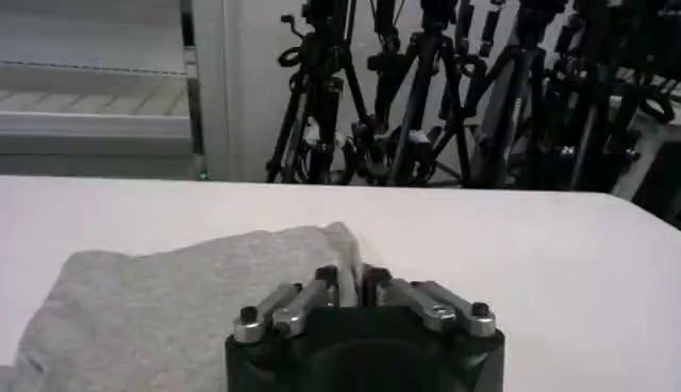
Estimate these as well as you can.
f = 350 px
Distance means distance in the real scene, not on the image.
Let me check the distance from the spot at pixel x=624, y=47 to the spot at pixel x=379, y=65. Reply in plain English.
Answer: Straight line: 660 mm.
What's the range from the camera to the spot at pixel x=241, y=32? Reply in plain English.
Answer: Somewhere near 1082 mm.
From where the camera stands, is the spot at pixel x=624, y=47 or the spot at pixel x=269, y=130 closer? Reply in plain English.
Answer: Looks like the spot at pixel x=624, y=47.
